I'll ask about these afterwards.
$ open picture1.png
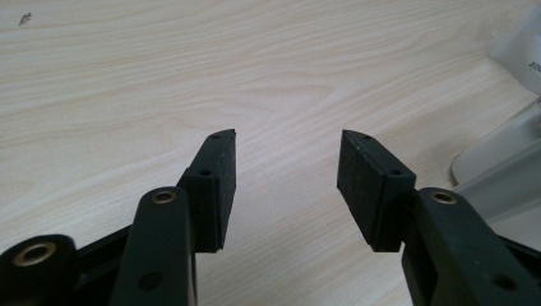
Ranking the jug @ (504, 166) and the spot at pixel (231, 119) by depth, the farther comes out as the spot at pixel (231, 119).
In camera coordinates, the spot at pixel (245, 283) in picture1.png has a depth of 13.4 cm.
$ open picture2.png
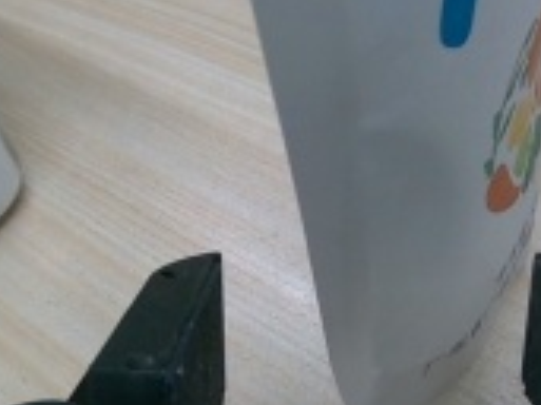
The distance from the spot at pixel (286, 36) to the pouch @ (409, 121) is 2.1 cm.
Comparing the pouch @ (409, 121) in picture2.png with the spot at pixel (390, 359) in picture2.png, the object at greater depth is the spot at pixel (390, 359) in picture2.png.
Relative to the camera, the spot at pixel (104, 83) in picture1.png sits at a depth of 18.5 cm.
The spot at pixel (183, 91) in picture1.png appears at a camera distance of 19.2 cm.
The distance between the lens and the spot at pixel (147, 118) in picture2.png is 22.0 cm.
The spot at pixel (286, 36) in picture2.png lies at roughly 6.0 cm from the camera.
